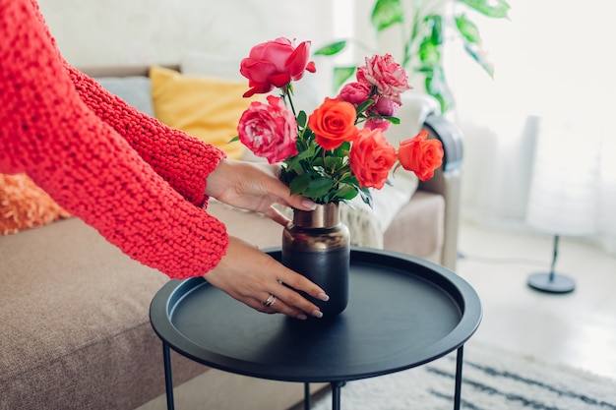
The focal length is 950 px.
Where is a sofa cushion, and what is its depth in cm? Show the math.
Location: (200, 106)
Opposite edges: (150, 78), (244, 147)
Span in pixels = sqrt((244 - 150)^2 + (147 - 78)^2) = 117 px
Physical span ≈ 29.2 cm
Distance from the camera = focal length * physical span / span in pixels = 950 * 29.2 / 117 = 237.1 cm
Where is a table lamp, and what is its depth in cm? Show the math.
Location: (562, 191)
Opposite edges: (552, 291), (570, 120)
Span in pixels = sqrt((570 - 552)^2 + (291 - 120)^2) = 172 px
Physical span ≈ 46.0 cm
Distance from the camera = focal length * physical span / span in pixels = 950 * 46.0 / 172 = 254.1 cm
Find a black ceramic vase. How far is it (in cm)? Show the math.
Location: (320, 254)
Opposite edges: (308, 211), (337, 314)
Span in pixels = sqrt((337 - 308)^2 + (314 - 211)^2) = 107 px
Physical span ≈ 16.4 cm
Distance from the camera = focal length * physical span / span in pixels = 950 * 16.4 / 107 = 145.6 cm
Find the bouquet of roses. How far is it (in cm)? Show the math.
Location: (330, 127)
Opposite edges: (241, 72), (432, 172)
Span in pixels = sqrt((432 - 241)^2 + (172 - 72)^2) = 216 px
Physical span ≈ 32.0 cm
Distance from the camera = focal length * physical span / span in pixels = 950 * 32.0 / 216 = 140.7 cm
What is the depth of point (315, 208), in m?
1.45
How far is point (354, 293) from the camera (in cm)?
161.1
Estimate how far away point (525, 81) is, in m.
3.01
